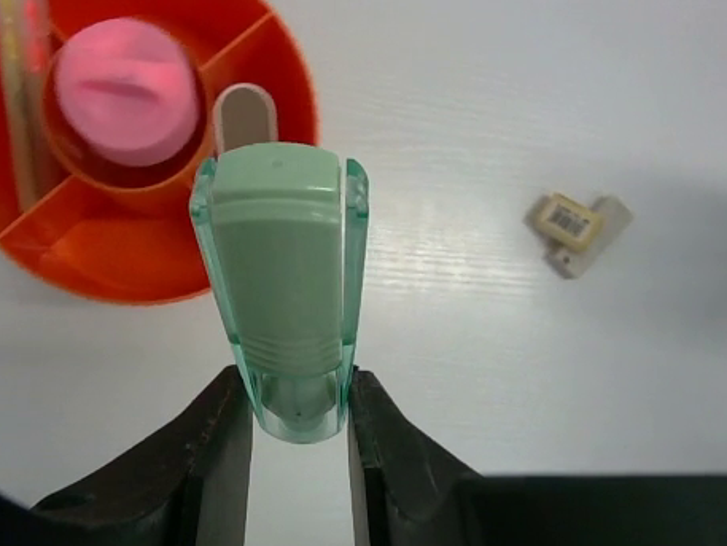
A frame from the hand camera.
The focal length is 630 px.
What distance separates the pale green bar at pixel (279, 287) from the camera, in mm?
107mm
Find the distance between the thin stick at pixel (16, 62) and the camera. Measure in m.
0.248m
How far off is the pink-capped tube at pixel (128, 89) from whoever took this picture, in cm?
19.3cm
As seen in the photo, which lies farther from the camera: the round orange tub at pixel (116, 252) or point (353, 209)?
The round orange tub at pixel (116, 252)
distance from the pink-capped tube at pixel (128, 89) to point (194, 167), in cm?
5.1cm
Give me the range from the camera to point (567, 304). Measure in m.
0.389m
